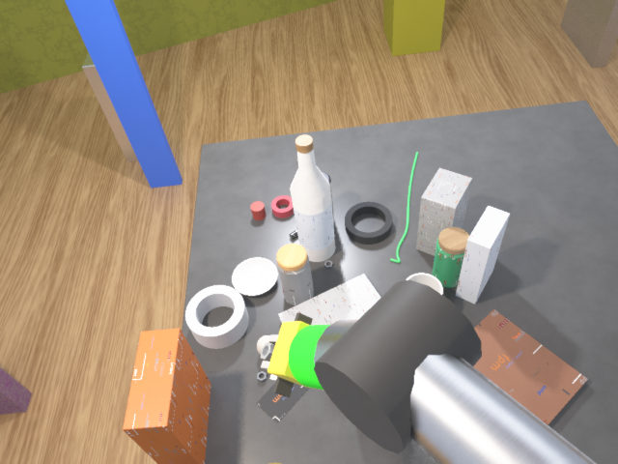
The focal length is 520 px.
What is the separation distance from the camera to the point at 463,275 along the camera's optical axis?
965 millimetres

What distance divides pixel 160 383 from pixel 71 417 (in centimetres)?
132.3

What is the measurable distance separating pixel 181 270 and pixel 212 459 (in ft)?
4.618

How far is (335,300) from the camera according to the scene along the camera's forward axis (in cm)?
102.0

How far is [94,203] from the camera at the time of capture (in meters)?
2.515

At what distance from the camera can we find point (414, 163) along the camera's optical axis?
126.4cm

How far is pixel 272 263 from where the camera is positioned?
1091mm

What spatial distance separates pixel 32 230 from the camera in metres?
2.436

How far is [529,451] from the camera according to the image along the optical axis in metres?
0.331

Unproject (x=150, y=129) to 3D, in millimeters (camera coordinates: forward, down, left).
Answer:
(2275, -450, 694)

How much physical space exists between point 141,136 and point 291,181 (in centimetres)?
128.0

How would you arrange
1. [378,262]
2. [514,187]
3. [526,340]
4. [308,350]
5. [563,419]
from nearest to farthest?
[308,350], [563,419], [526,340], [378,262], [514,187]

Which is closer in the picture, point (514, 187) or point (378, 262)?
point (378, 262)

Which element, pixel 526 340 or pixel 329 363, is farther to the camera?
pixel 526 340

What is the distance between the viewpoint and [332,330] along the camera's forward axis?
472 millimetres

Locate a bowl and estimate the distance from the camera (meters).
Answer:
[254,276], 1.092 meters

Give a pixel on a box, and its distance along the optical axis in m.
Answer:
[168,399], 0.723 m

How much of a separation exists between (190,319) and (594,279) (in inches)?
30.90

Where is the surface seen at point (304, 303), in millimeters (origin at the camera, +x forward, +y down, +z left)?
(1022, 139, 9)
